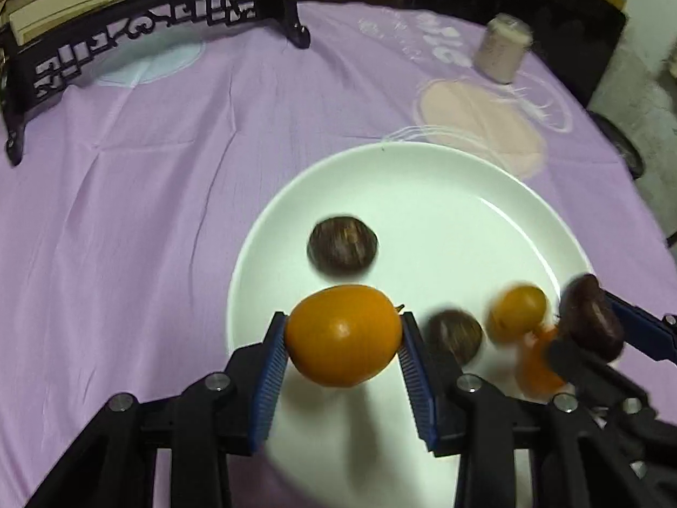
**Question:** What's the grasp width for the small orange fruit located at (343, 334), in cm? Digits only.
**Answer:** 4.0

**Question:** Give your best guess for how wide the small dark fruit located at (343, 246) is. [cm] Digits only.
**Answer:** 4.1

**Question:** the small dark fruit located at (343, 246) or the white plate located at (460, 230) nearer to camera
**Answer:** small dark fruit

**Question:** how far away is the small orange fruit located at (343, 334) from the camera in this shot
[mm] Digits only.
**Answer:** 98

